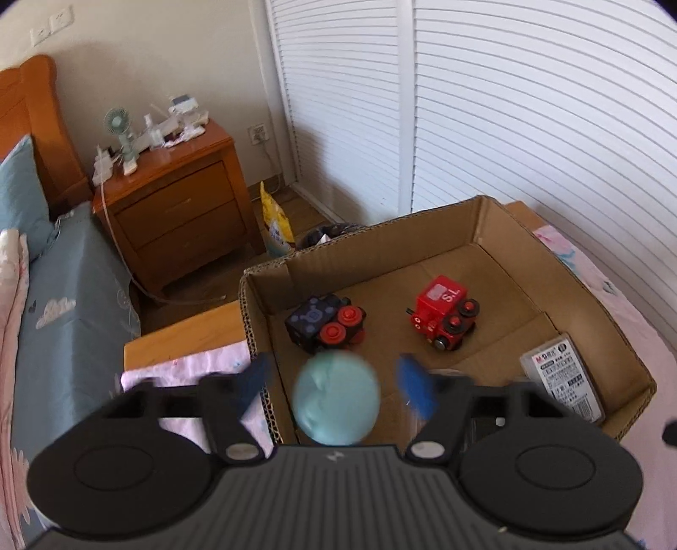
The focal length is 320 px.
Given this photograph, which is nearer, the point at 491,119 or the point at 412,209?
the point at 491,119

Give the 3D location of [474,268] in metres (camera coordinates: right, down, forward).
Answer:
(0.141, -0.016, 0.299)

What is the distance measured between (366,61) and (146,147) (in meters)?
0.77

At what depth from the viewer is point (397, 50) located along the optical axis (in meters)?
0.53

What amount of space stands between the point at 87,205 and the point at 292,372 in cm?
93.8

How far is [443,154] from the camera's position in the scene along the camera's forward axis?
1.944ft

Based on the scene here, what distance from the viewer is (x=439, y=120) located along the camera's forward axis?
21.61 inches

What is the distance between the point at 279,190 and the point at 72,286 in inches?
43.35

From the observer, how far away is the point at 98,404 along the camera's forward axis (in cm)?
39.2

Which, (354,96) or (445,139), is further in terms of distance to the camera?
(354,96)

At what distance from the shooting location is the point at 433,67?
1.568 feet

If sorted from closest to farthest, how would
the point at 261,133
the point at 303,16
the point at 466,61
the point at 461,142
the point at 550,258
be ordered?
the point at 550,258
the point at 466,61
the point at 461,142
the point at 303,16
the point at 261,133

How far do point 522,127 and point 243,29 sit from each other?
1.10 meters

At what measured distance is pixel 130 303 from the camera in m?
0.78

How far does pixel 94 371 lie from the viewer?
17.03 inches

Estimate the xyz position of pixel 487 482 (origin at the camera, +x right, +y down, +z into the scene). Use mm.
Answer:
(29, 38, 47)

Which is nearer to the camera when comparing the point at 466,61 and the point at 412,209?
the point at 466,61

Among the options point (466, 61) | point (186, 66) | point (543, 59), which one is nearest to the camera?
point (543, 59)

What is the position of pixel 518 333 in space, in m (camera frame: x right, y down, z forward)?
(0.159, 0.043, 0.241)

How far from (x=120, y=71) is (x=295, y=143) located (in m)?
0.81

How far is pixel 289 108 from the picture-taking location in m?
1.15

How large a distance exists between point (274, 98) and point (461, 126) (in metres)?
0.94

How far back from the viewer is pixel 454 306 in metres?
0.24
